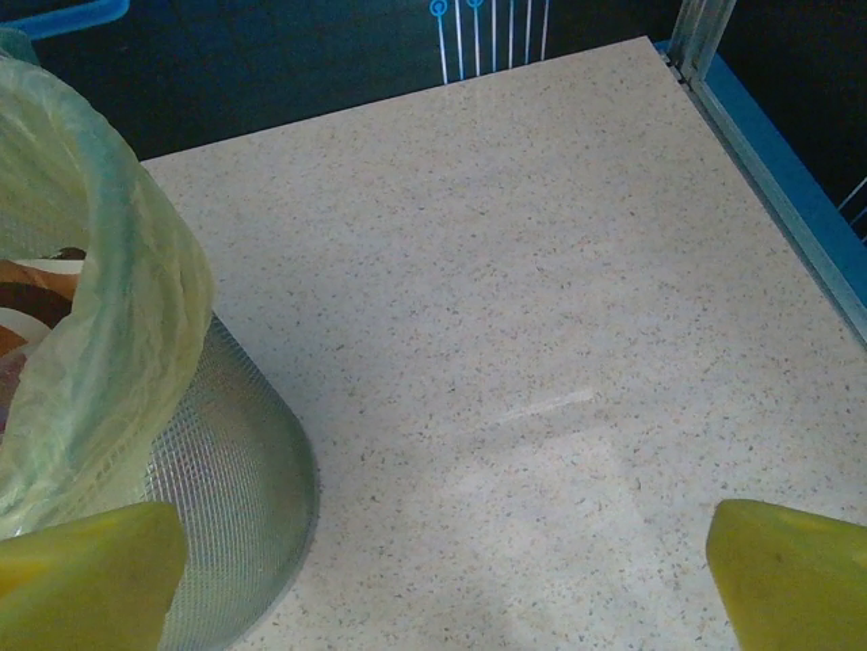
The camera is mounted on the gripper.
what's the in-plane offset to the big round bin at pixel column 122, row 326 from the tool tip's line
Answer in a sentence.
Go 3.4in to the left and 0.4in up.

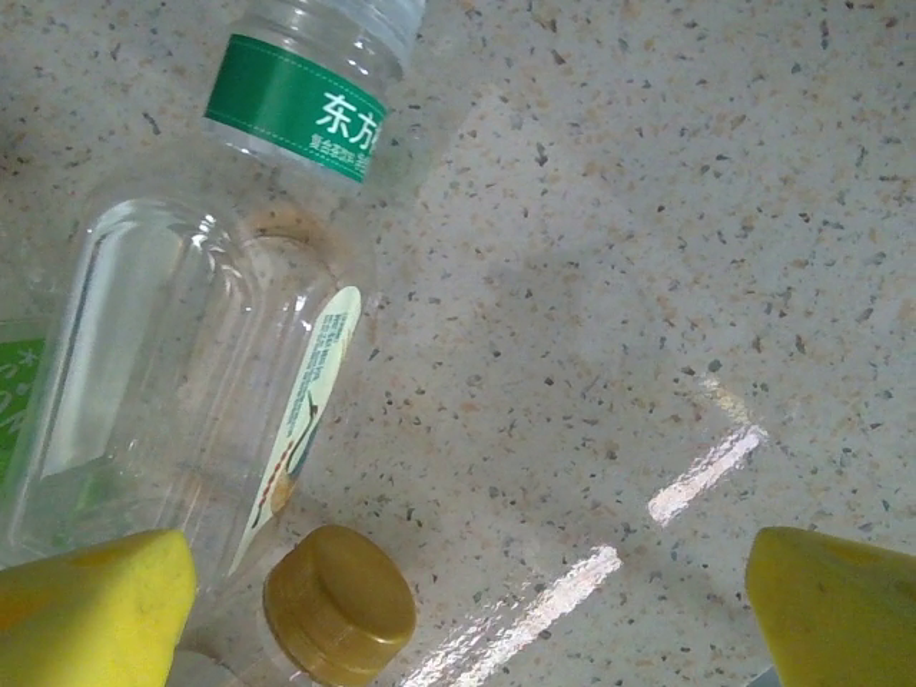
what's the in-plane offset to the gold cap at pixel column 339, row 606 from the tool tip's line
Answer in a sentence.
Go 1.2in to the left and 1.7in down.

